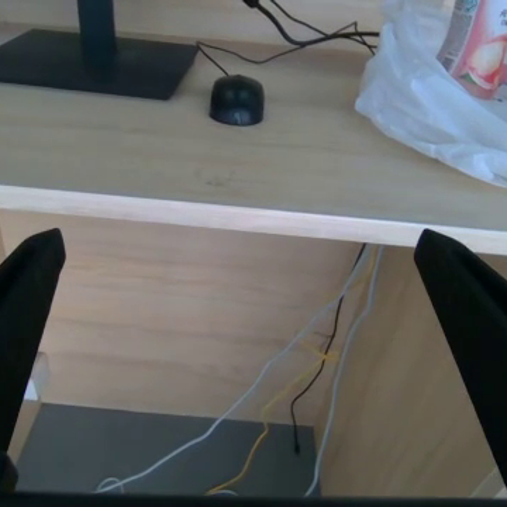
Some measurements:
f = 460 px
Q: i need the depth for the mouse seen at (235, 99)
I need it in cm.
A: I'd estimate 41cm.
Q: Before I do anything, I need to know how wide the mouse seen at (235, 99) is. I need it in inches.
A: Close to 2in.
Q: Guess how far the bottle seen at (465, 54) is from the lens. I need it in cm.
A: That's 41cm.
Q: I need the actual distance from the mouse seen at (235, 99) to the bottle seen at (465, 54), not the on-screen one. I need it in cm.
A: roughly 22cm
